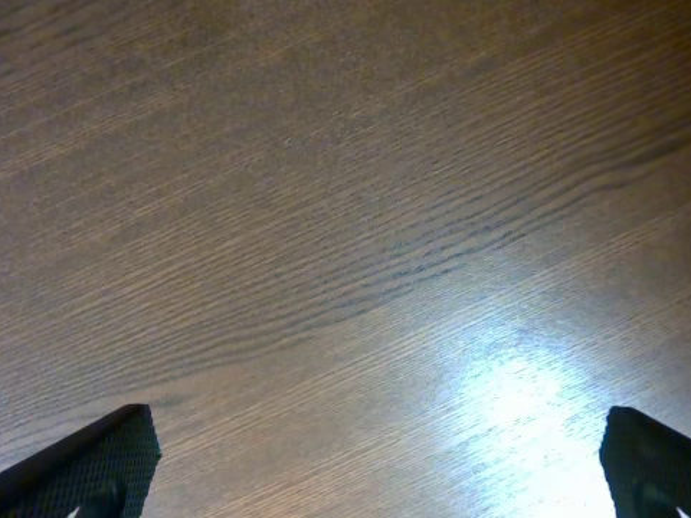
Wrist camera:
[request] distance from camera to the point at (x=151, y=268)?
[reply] 9.2 in or so.
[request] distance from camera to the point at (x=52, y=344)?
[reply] 9.4 in or so.
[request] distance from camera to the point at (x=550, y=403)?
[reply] 10.7 in or so.
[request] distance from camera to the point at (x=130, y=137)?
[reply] 8.7 in or so.
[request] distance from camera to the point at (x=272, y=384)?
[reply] 10.0 in or so.
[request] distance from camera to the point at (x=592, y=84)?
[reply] 9.1 in or so.
